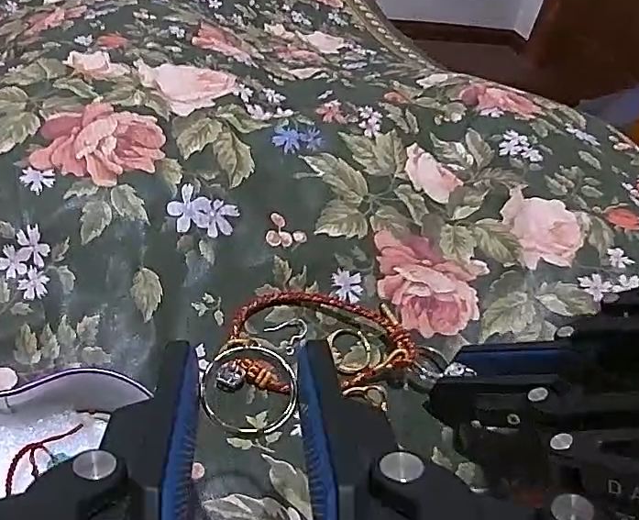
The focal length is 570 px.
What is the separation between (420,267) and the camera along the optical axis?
10.31 inches

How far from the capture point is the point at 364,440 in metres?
0.092

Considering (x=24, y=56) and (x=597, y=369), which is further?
(x=24, y=56)

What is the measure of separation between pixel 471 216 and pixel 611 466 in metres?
0.172

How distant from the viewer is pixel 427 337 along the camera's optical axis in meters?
0.237

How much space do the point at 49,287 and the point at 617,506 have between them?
200 millimetres

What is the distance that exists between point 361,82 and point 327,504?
1.063 ft

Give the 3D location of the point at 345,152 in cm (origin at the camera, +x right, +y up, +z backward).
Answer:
(1.3, 5.3, -27.8)

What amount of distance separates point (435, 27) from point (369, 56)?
162.7cm

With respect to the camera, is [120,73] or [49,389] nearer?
[49,389]

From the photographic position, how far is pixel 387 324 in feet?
0.777

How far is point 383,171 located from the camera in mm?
279

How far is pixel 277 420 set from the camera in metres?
0.195

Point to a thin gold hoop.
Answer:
(247, 395)

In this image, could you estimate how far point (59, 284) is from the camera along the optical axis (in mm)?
196

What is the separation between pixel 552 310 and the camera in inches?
9.18

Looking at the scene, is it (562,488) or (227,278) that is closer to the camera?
(562,488)

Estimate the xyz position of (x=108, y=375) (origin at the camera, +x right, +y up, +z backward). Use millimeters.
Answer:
(-59, -34, -150)
